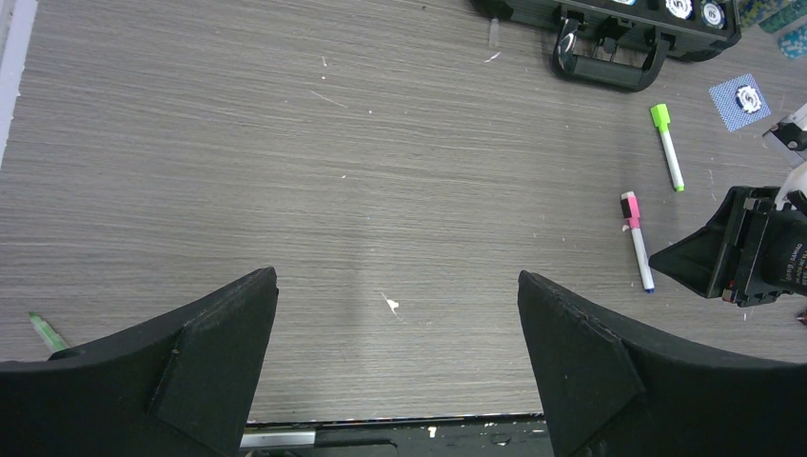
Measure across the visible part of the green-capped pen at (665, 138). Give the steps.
True span ≈ 10.5 cm
Edges: (657, 105), (679, 190)
Span in pixels = √((679 - 657)² + (190 - 105)²) = 88 px
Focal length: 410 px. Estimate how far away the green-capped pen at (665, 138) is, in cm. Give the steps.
Distance = focal length · true span / span in pixels = 410 · 10.5 / 88 = 48.9 cm
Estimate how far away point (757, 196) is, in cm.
32.7
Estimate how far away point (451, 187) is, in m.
0.414
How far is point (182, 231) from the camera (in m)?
0.345
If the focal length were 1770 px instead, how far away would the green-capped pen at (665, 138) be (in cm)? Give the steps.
Distance = focal length · true span / span in pixels = 1770 · 10.5 / 88 = 211.2 cm
